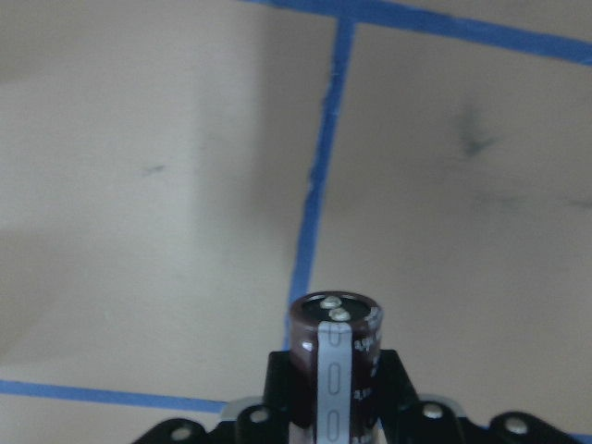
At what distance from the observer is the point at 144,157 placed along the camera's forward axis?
0.223m

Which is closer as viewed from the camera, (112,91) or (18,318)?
(112,91)

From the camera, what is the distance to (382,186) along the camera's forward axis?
0.760 ft

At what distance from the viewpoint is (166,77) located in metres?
0.212

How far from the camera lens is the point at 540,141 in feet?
0.747

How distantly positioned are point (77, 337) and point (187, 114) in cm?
14.8

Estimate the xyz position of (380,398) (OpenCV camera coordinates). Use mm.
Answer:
(26, 56, 136)

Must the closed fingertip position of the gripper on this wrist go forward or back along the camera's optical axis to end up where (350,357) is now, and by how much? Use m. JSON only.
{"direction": "back", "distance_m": 0.036}

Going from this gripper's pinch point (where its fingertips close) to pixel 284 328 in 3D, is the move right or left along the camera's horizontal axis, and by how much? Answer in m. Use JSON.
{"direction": "left", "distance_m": 0.021}

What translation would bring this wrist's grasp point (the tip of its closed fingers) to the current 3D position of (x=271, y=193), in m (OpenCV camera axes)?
(-0.027, -0.073, 0.070)

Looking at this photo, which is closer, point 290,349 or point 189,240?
point 290,349

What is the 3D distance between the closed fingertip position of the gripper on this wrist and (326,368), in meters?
0.039

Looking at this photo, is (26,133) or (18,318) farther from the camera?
(18,318)

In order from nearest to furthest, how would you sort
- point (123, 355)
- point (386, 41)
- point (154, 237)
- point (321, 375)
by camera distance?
point (321, 375), point (386, 41), point (154, 237), point (123, 355)

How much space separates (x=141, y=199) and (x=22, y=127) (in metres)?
0.068

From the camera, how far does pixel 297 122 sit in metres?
0.220

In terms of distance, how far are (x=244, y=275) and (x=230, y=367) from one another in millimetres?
62

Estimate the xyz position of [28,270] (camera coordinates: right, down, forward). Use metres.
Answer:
(-0.152, 0.028, 0.239)

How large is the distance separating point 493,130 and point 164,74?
0.562 feet

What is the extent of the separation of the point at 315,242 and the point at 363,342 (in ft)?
0.386

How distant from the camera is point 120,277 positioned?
241mm

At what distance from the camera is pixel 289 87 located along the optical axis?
215 mm

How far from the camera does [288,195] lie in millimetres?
231

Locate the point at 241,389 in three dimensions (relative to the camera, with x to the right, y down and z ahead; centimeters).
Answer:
(-3.6, 10.5, 26.6)

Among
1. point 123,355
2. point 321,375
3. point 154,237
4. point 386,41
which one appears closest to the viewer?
point 321,375

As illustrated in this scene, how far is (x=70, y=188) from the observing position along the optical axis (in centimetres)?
22.6

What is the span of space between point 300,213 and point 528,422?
0.497 ft
